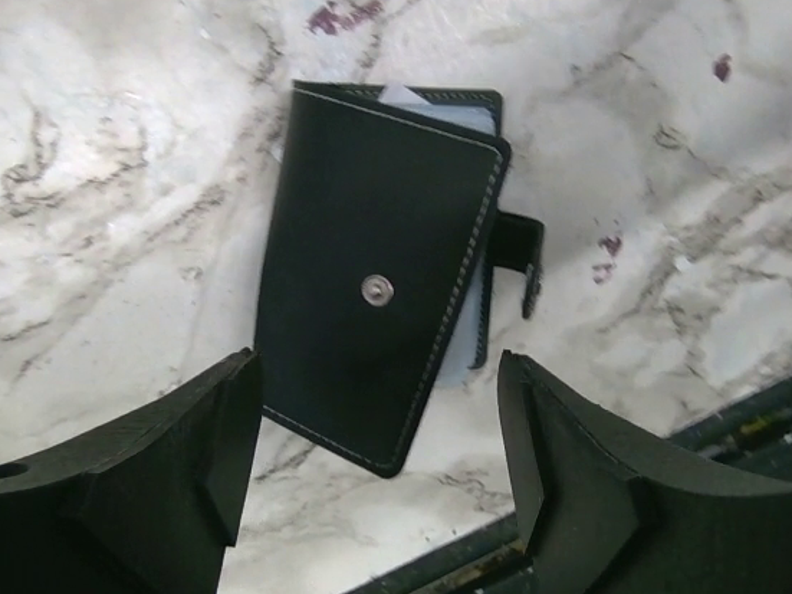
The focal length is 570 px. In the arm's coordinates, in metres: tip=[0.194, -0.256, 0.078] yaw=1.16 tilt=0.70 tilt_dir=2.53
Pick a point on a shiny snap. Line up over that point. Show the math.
Shiny snap: at (377, 288)
Spot straight below the gripper: (372, 348)
Offset right in the image ≈ 0.002 m
Offset up in the image ≈ 0.017 m
Image right, in the arm's axes = (cos(yaw), sin(yaw)) = (cos(1.16), sin(1.16)) = (0.399, 0.917)
Image up, in the arm's axes = (-sin(yaw), cos(yaw)) = (-0.917, 0.399)
Move = offset right × image right + offset up × image up = 0.002 × (0.399, 0.917) + 0.017 × (-0.917, 0.399) = (-0.015, 0.009) m
Goal = tip + move = (0.194, -0.256) + (-0.015, 0.009) = (0.179, -0.247) m
Length of the move = √((-0.015)² + 0.009²) = 0.017 m
Already lined up (within 0.02 m)? 0.017 < 0.02, so yes
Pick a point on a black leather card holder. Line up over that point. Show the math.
Black leather card holder: at (383, 220)
Spot straight below the gripper: (372, 348)
Offset right in the image ≈ 0.004 m
Offset up in the image ≈ 0.038 m
Image right, in the arm's axes = (cos(yaw), sin(yaw)) = (cos(1.16), sin(1.16)) = (0.399, 0.917)
Image up, in the arm's axes = (-sin(yaw), cos(yaw)) = (-0.917, 0.399)
Move = offset right × image right + offset up × image up = 0.004 × (0.399, 0.917) + 0.038 × (-0.917, 0.399) = (-0.033, 0.019) m
Goal = tip + move = (0.194, -0.256) + (-0.033, 0.019) = (0.161, -0.237) m
Length of the move = √((-0.033)² + 0.019²) = 0.038 m
Already lined up (within 0.02 m)? 0.038 ≥ 0.02, so no
